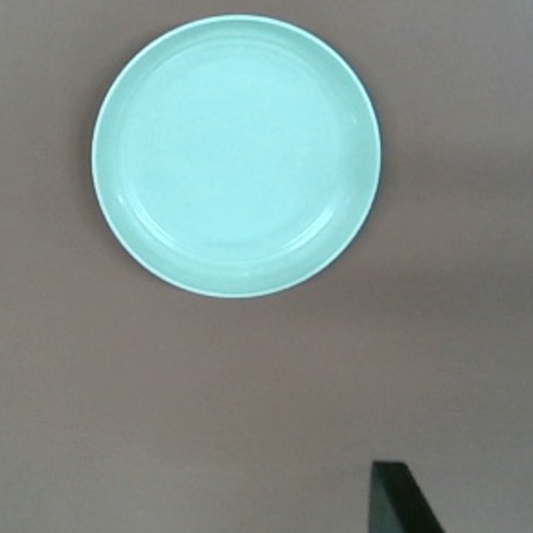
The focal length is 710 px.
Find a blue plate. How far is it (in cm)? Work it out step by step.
Pixel: (236, 149)
Edge pixels: (92, 156), (379, 156)
Apparent size = 379 - 92 = 287 px
Physical size ~ 19.8 cm
Depth = focal length * physical size / apparent size = 710 * 19.8 / 287 = 49.0 cm
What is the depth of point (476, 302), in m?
0.551
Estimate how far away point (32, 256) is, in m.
0.535
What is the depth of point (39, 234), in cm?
53.0
